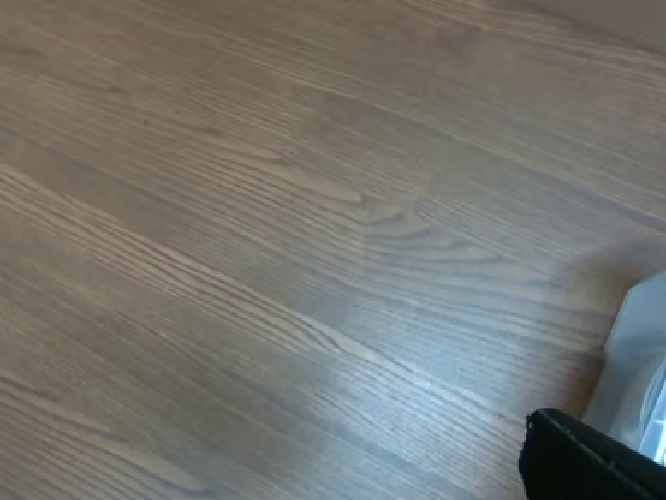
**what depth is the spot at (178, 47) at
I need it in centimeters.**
Its depth is about 54.3 cm.

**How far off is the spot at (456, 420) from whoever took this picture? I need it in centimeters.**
That's 48.2 cm.

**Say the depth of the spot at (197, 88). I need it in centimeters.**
It's roughly 53.4 cm from the lens.

